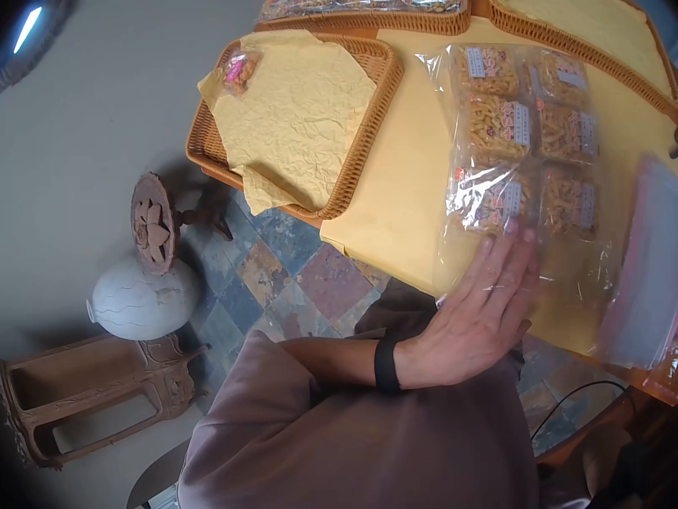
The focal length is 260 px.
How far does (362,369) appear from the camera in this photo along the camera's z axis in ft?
0.925

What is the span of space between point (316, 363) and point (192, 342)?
70.24 inches

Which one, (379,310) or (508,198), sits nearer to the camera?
(508,198)

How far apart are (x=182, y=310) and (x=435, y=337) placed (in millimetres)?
1593

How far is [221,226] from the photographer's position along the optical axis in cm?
144.0

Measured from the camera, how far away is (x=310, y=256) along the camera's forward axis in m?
1.246

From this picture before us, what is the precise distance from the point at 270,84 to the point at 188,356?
1.769m

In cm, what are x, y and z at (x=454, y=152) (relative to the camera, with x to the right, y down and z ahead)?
(11.5, -10.1, 22.6)

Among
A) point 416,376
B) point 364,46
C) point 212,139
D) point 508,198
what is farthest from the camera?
point 212,139

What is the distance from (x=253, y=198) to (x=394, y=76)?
24.4 cm

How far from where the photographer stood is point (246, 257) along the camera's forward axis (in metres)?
1.422

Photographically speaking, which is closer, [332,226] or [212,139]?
[332,226]

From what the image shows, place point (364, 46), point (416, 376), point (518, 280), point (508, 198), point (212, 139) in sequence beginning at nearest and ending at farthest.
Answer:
point (518, 280)
point (508, 198)
point (416, 376)
point (364, 46)
point (212, 139)

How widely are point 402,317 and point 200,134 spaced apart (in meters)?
0.512

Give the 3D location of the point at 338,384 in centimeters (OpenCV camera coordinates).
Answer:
(-0.1, 15.5, 28.4)

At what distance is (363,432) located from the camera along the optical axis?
0.197m

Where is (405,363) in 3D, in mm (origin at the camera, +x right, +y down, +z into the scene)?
(66, 110, 241)

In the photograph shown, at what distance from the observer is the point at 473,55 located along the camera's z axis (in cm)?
18.6

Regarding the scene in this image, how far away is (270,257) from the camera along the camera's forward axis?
1.345 metres

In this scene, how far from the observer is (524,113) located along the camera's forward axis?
0.177 meters

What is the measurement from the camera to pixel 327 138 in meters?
0.321

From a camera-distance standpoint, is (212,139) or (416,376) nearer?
(416,376)

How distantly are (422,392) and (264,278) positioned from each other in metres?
1.228
